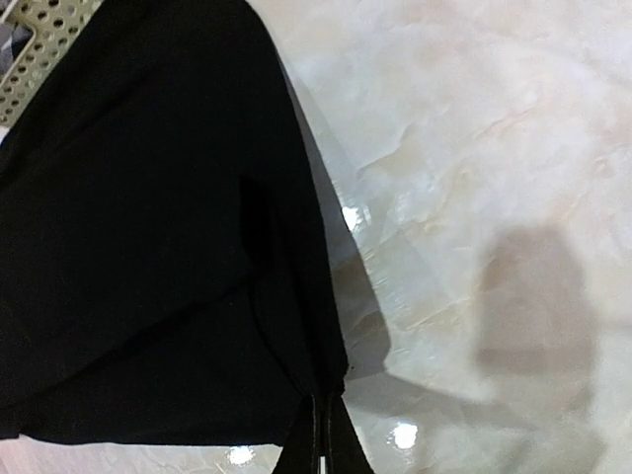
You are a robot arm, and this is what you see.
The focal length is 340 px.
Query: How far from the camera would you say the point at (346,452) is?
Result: I'd say 2.4 inches.
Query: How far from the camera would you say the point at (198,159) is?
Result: I'd say 5.7 inches.
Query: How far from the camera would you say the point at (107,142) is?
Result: I'd say 6.5 inches.
